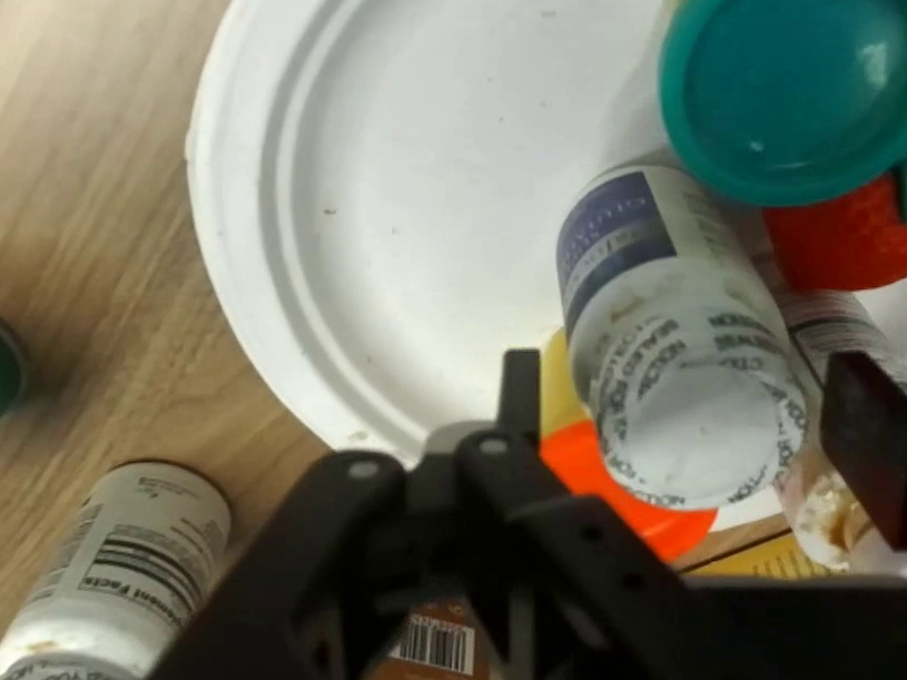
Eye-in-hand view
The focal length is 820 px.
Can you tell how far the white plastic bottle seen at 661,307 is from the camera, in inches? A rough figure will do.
Approx. 6 in.
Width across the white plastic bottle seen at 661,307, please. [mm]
Approx. 43 mm.
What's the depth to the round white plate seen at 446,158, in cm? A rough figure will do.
Approx. 21 cm.
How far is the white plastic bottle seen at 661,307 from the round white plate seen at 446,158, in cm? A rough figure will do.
Approx. 8 cm.
